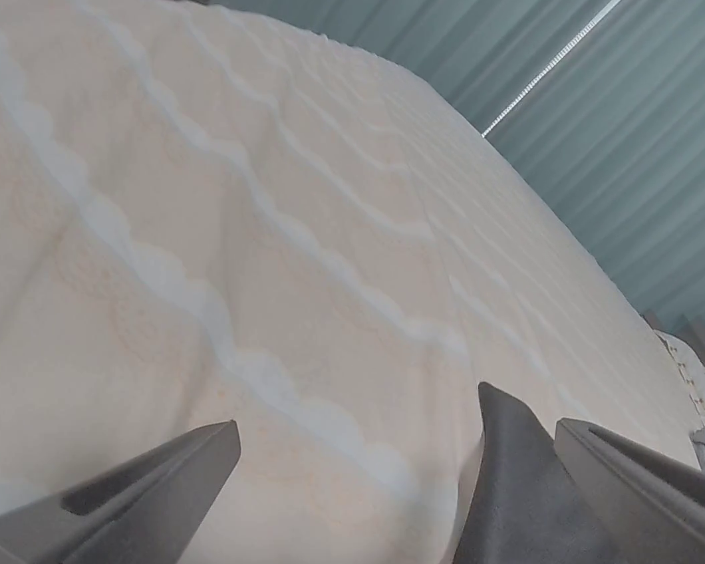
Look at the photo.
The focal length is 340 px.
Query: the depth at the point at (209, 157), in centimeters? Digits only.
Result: 15.3
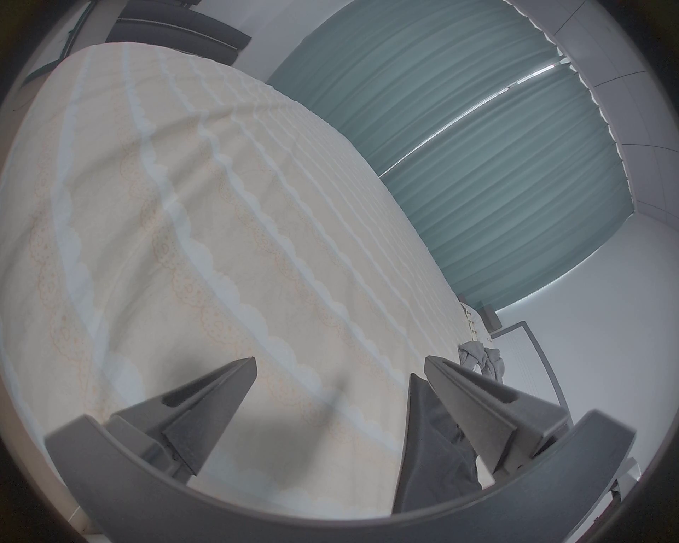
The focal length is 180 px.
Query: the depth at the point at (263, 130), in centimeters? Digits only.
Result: 24.9
